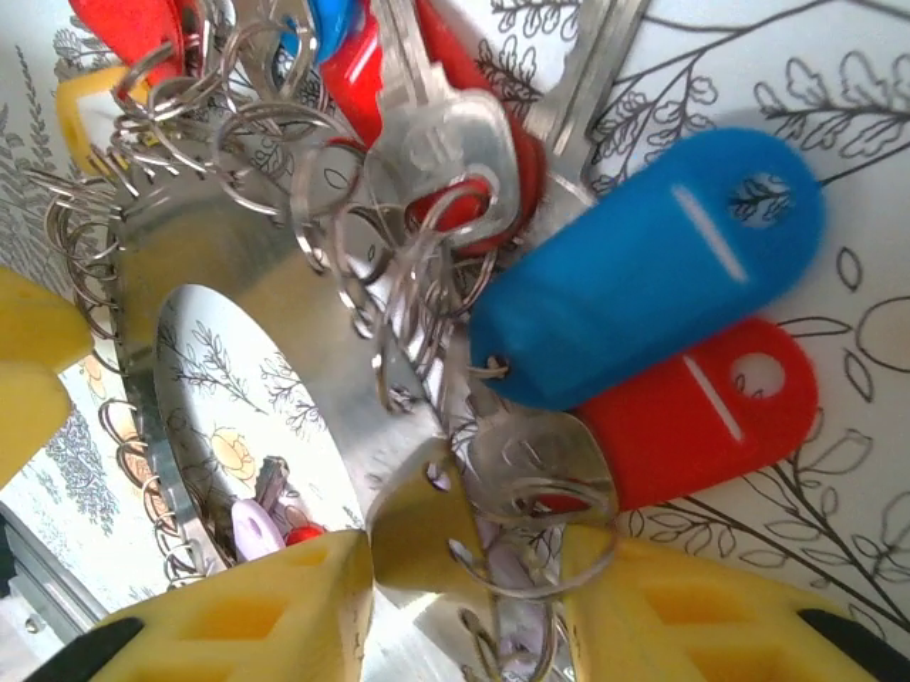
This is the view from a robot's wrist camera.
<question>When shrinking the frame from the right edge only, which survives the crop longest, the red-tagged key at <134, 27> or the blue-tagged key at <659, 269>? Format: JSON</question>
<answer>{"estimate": "the red-tagged key"}</answer>
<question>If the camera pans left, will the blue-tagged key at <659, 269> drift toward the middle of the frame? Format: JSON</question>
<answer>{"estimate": "no"}</answer>
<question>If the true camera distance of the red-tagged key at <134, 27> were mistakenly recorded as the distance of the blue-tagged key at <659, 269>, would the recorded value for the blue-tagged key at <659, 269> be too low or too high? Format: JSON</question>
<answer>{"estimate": "too high"}</answer>
